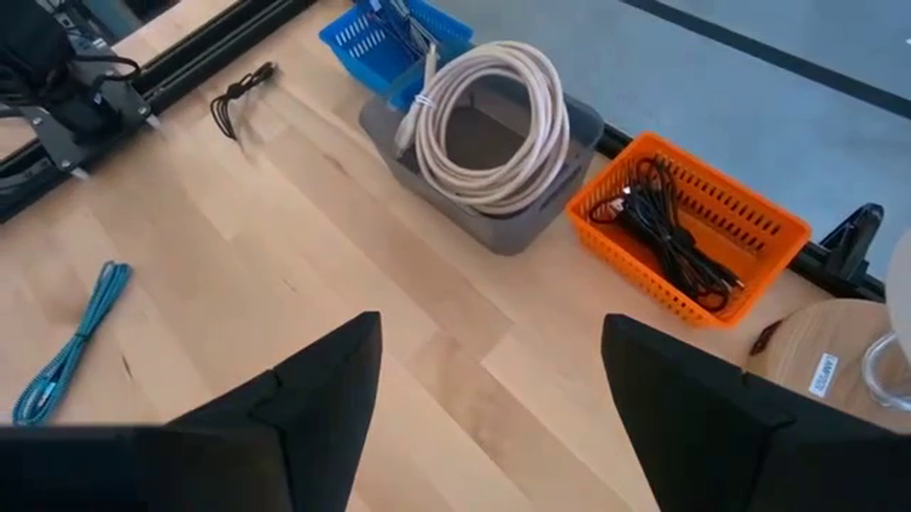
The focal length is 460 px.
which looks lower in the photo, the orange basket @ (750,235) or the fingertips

the fingertips

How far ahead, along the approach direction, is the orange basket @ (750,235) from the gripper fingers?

10.8 in

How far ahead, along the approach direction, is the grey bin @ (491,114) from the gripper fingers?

17.2 in

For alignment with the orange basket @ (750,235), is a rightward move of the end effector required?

yes

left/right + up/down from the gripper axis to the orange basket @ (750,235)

right by 9.5 in / down by 2.6 in

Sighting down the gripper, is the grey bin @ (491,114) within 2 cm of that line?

no

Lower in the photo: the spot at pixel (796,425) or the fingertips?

the spot at pixel (796,425)

